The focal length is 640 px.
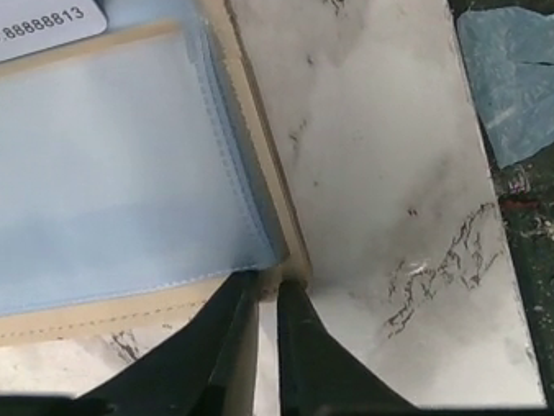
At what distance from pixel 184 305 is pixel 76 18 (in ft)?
0.229

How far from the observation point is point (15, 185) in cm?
14.5

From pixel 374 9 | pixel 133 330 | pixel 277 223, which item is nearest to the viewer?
pixel 374 9

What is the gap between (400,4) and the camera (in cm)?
11.8

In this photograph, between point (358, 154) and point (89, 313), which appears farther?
point (89, 313)

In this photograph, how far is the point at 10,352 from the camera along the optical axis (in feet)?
0.591

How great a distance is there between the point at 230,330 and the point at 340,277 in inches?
1.85

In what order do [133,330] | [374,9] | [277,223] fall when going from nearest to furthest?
[374,9] < [277,223] < [133,330]

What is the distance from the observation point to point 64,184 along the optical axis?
142 millimetres

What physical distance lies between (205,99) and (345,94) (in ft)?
0.091

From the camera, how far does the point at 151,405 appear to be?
7.6 centimetres

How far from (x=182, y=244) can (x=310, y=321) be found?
0.044 m

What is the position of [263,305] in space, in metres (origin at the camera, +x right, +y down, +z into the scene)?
(-0.003, 0.024, 0.155)

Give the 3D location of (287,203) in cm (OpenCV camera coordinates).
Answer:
(0.2, -0.1, 14.0)

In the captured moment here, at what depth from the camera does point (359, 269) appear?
147 millimetres

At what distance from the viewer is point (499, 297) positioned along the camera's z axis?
144 millimetres

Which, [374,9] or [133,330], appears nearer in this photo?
[374,9]

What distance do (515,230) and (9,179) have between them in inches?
4.66

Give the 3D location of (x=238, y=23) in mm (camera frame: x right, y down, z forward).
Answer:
(-7, -36, 125)

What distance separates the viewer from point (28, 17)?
0.122 m

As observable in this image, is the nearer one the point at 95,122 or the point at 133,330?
the point at 95,122

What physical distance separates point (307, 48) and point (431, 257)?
5.4 centimetres

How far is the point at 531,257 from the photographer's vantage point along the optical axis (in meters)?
0.156
